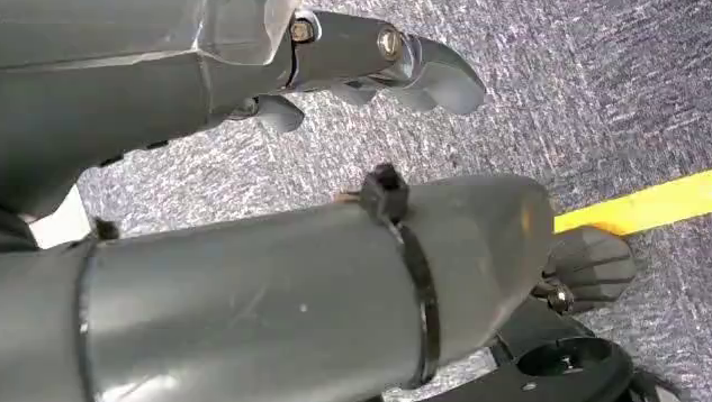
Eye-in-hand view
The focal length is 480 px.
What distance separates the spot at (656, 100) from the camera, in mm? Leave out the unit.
519
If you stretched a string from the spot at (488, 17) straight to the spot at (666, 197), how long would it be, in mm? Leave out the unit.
297
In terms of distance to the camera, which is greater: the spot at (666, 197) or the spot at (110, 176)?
spot at (110, 176)
